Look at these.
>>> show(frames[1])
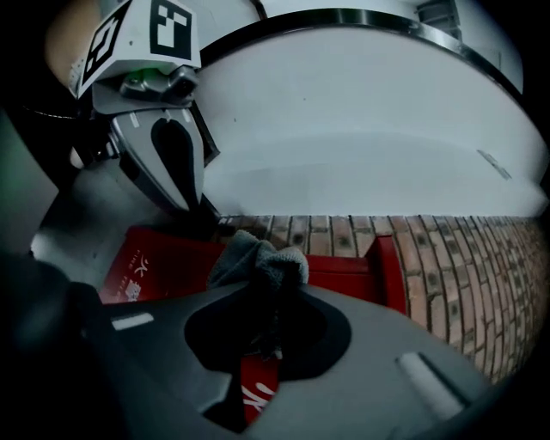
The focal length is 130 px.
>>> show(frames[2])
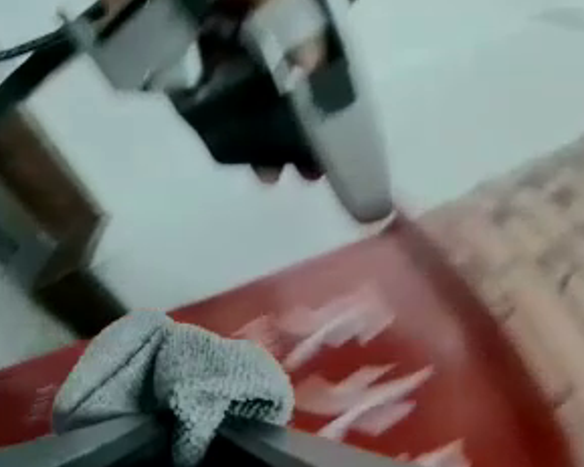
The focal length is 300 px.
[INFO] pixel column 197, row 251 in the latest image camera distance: 0.517 metres
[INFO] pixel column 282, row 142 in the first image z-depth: 0.385 metres
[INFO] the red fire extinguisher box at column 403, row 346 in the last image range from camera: 0.187 metres
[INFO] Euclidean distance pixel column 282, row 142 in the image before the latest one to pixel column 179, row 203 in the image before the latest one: 0.381 metres
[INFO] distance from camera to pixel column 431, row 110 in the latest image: 0.537 metres
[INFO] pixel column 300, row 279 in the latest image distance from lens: 0.255 metres
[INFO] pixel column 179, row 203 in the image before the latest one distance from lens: 0.099 metres
